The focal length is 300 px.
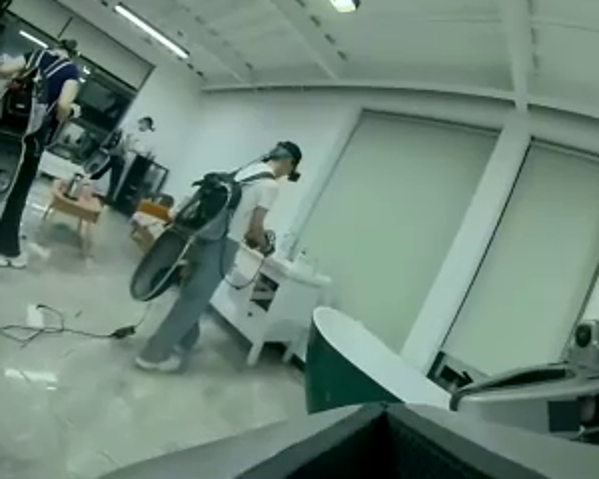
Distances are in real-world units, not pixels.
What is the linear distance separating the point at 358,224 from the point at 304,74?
2083 millimetres

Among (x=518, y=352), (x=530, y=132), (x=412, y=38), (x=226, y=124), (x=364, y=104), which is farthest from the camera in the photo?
(x=226, y=124)

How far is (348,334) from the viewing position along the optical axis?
201.7cm

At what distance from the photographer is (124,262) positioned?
3.046 m

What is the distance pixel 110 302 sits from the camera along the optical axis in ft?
7.027

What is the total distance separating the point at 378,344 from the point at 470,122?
6.517ft

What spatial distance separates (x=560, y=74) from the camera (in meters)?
1.504

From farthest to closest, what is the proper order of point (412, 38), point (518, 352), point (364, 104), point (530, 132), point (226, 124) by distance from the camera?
point (226, 124) → point (364, 104) → point (412, 38) → point (530, 132) → point (518, 352)

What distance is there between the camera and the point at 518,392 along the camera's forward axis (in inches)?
5.39

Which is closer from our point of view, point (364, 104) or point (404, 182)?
point (404, 182)

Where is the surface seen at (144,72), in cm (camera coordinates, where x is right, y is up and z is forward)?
(-276.3, 283.5, 489.1)

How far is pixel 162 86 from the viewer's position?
192.67 inches

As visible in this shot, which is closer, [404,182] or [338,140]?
[404,182]

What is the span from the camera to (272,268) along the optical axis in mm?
2305

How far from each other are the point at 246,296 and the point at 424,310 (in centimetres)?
124.2

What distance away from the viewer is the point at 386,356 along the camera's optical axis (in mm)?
1887

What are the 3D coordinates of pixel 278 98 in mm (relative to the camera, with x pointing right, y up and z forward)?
(-334, 1887, 3983)

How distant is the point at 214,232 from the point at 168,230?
268mm

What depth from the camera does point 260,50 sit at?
143.91 inches

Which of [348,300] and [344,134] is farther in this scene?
[344,134]

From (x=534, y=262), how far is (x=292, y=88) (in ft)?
11.593

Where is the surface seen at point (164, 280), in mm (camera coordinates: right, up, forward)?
(-736, -212, 1643)

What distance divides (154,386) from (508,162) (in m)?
2.676
